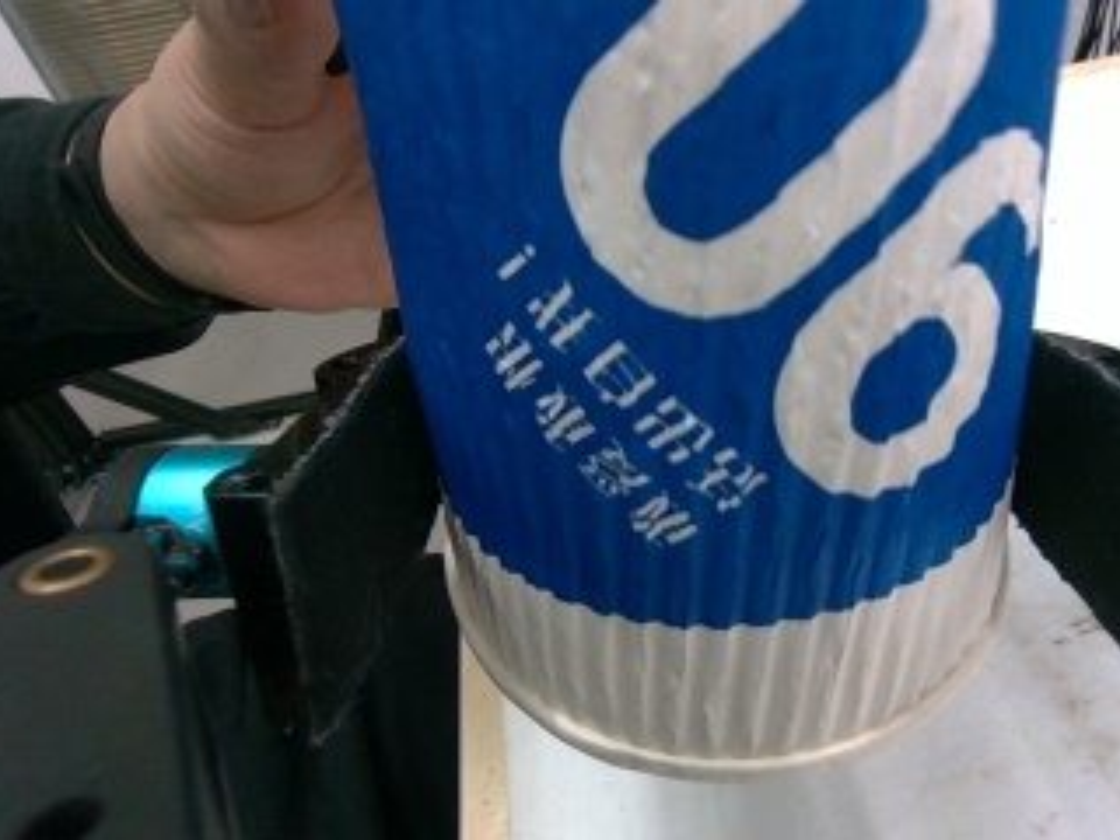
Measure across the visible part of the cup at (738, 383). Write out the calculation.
Real size ≈ 6.3 cm
Endpoints: (418, 383), (1023, 383)
Size in pixels = 1023 - 418 = 605 px
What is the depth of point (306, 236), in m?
0.183
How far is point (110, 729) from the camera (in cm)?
5.0
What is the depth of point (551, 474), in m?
0.074
